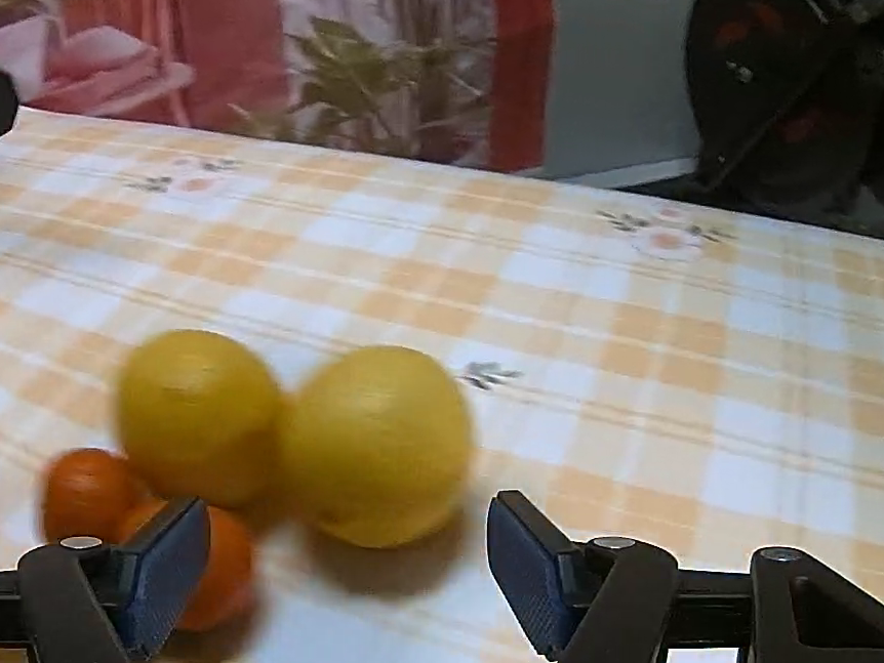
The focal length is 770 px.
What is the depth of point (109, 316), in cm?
33.7
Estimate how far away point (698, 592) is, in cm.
8.7
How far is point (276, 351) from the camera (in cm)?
30.7
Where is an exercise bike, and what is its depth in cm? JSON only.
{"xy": [829, 104], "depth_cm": 97.7}
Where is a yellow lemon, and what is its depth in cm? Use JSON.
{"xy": [378, 432], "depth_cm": 19.9}
